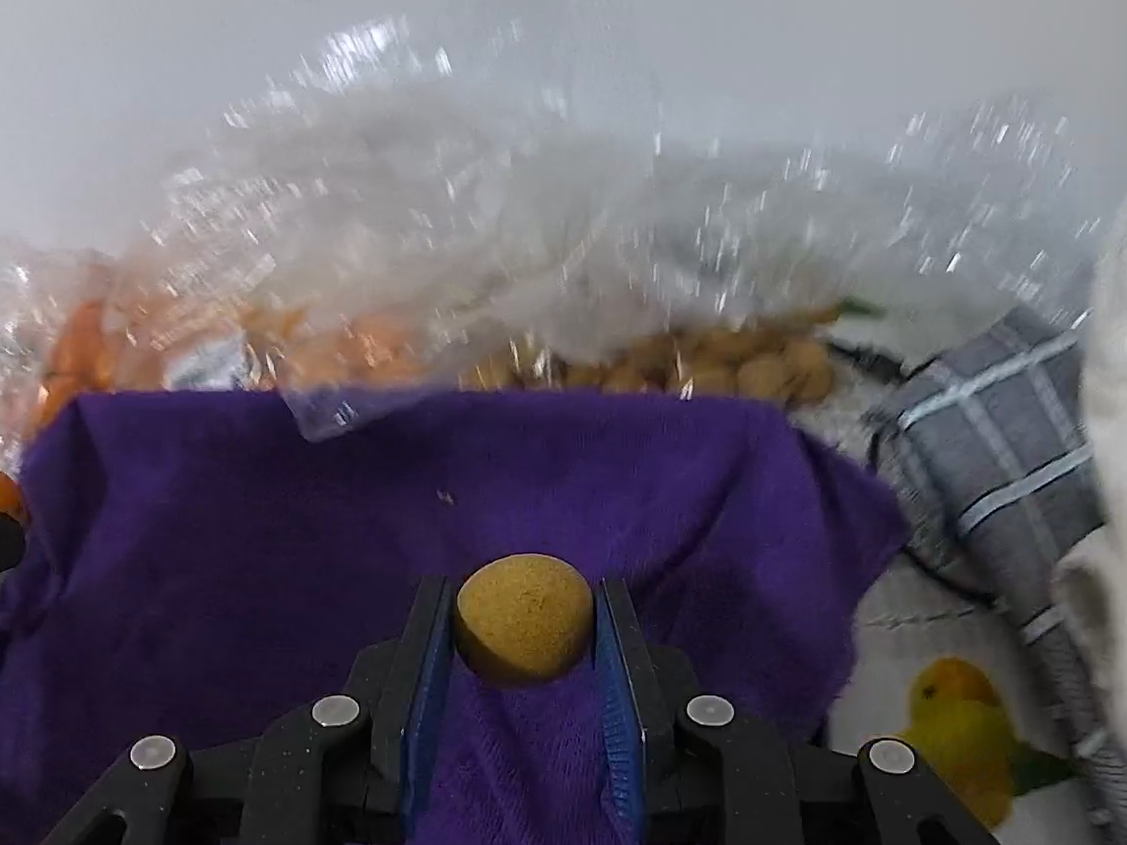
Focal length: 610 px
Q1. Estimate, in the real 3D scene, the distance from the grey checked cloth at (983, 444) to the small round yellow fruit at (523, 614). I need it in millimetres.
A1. 168 mm

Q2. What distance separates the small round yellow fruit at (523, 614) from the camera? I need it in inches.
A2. 4.2 in

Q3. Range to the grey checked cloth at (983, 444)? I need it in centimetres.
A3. 16.3 cm

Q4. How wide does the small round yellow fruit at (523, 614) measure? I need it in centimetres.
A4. 2.5 cm

